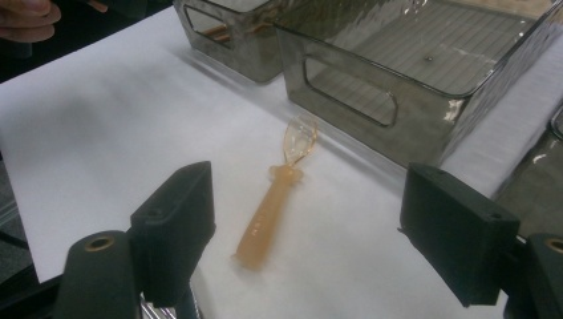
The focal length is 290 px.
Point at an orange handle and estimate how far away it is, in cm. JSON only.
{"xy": [255, 243], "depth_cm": 18.6}
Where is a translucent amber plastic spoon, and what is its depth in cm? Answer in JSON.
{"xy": [299, 138], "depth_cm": 25.1}
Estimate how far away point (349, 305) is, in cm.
16.6
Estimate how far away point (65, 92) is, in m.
0.351
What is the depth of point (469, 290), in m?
0.070
